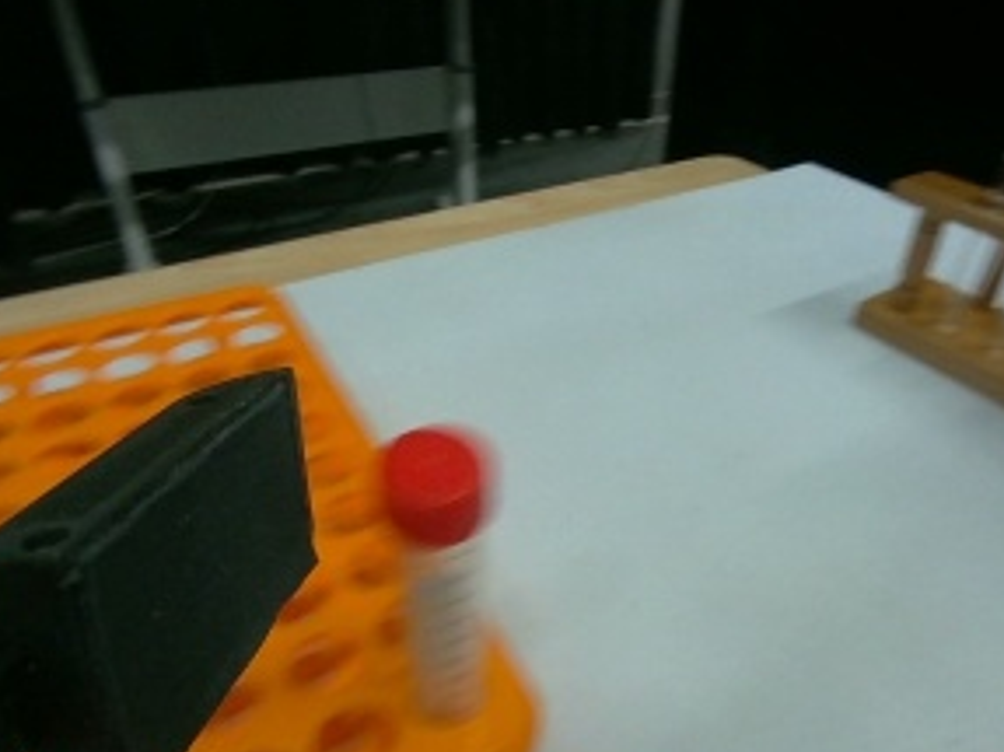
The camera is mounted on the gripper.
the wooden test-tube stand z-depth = 0.387 m
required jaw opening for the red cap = 0.016 m
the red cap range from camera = 0.134 m
